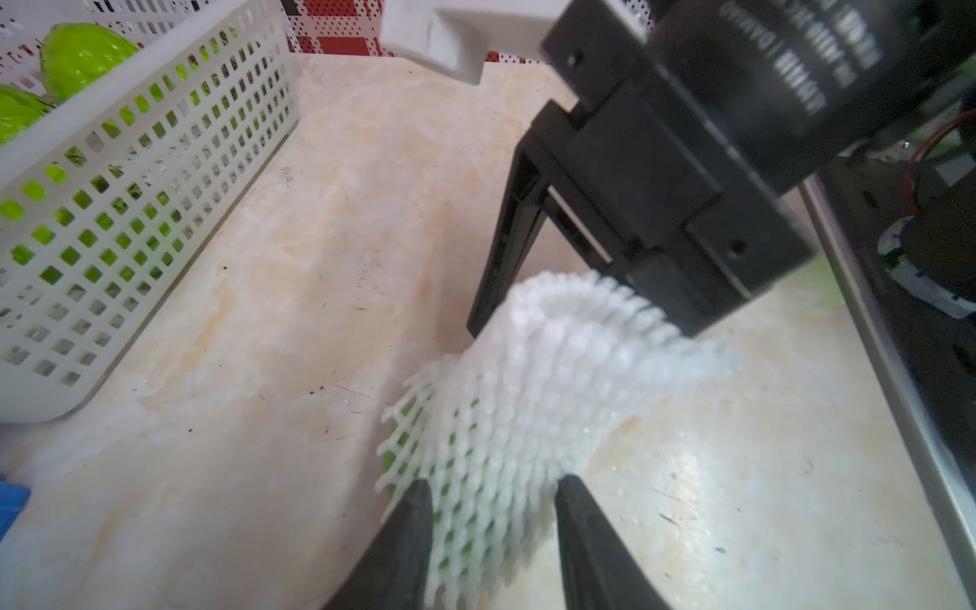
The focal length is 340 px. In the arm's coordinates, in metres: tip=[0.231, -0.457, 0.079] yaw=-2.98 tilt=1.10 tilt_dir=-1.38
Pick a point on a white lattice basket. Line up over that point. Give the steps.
White lattice basket: at (130, 170)
Going straight down, the gripper lands at: (493, 495)
Gap right in the image: about -0.186 m
Gap up in the image: about 0.140 m
Image right, in the arm's axes = (cos(yaw), sin(yaw)) = (cos(-2.98), sin(-2.98)) = (-0.987, -0.161)
Image up, in the arm's axes = (-sin(yaw), cos(yaw)) = (0.161, -0.987)
Move = gap right * image right + gap up * image up = -0.186 * (-0.987, -0.161) + 0.140 * (0.161, -0.987) = (0.206, -0.108) m
Target = tip + move = (0.231, -0.457) + (0.206, -0.108) = (0.437, -0.565) m
Length of the move = sqrt(0.206^2 + (-0.108)^2) = 0.233 m
Lined up to begin with (within 0.02 m)? 0.233 >= 0.02, so no
